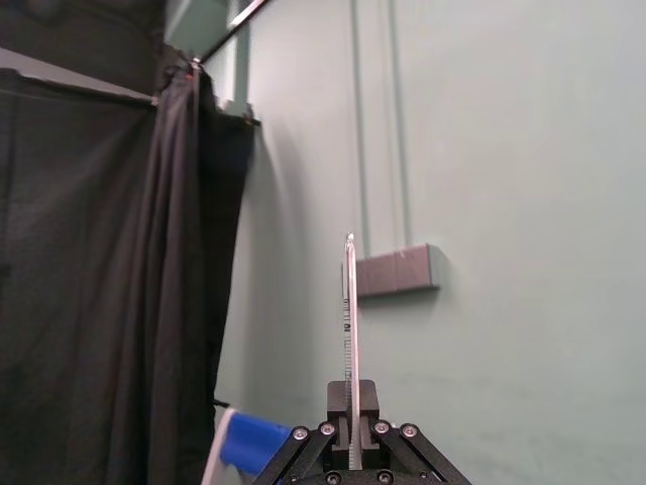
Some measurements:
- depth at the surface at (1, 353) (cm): 103.9
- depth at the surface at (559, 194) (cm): 66.8
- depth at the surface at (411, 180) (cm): 91.7
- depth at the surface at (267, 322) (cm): 131.3
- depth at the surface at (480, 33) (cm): 81.9
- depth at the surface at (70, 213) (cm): 117.1
